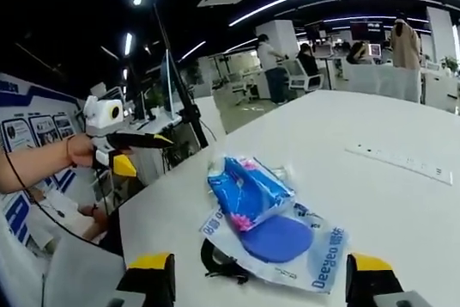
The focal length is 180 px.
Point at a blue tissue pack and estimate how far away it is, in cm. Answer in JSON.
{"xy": [251, 195], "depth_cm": 28.3}
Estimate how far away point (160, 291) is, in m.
0.063
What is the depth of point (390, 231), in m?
0.217
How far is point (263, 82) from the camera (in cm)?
397.2
